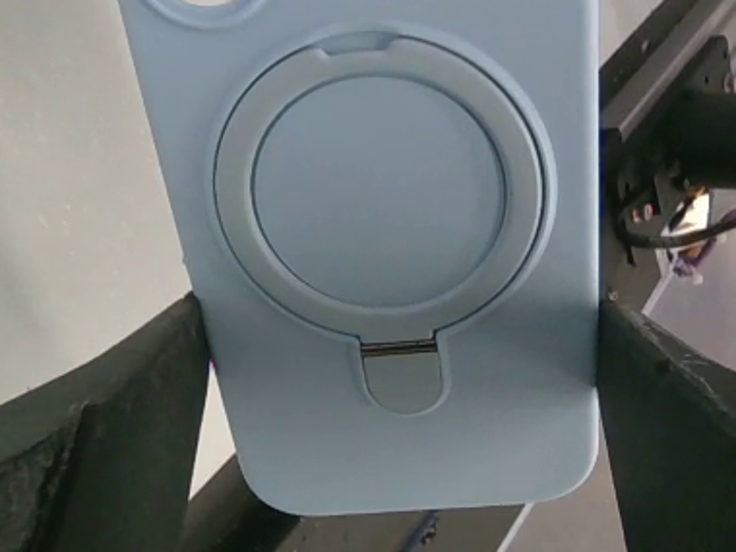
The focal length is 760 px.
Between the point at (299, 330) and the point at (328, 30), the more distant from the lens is the point at (299, 330).
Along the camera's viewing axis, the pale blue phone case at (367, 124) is 4.8 in out.
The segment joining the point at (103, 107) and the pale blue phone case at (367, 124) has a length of 4.7 in.
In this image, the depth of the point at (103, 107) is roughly 8.3 in.
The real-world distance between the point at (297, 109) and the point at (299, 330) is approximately 1.6 in.
